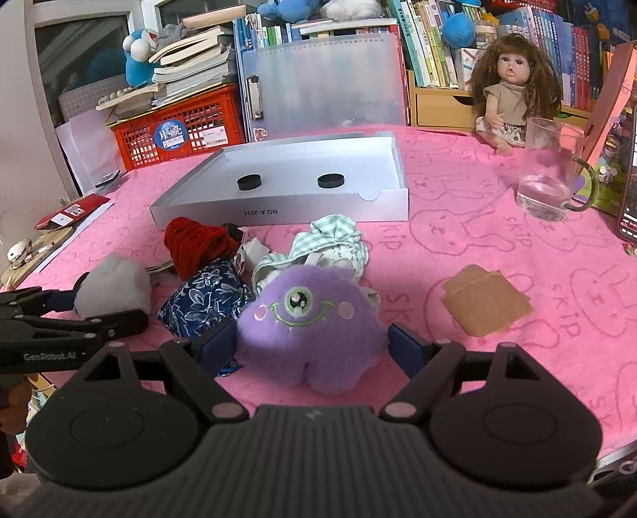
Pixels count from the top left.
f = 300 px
**please estimate depth for the surface at (343, 265)**
167 millimetres

**distance from camera to the surface at (382, 212)?**
277 millimetres

**Report the depth value at the surface at (186, 35).**
489 millimetres

**whether the surface at (143, 169) is farther from the viewer than the surface at (453, 209)
(yes/no)**
yes

